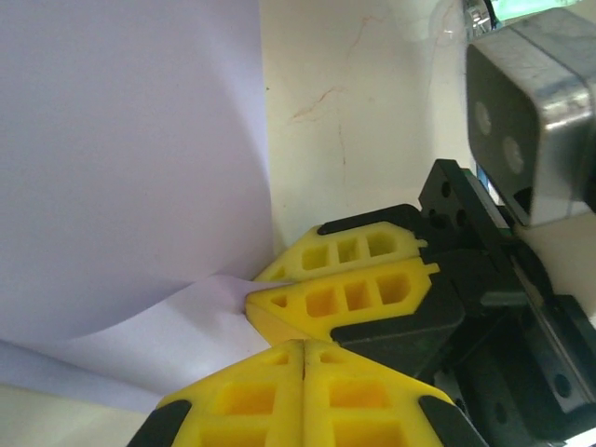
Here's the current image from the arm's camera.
How far away does the sheet @ (130, 167) sit from the point where this was shot in inches? Digits only.

3.9

Give me the depth of the spot at (544, 153). [inches] Digits only.

3.0

Is the spot at (264, 303) less than 10 inches from the camera? Reply YES or NO.

YES

For this image, determine the depth of the spot at (164, 47). [inches] Digits only.

4.1

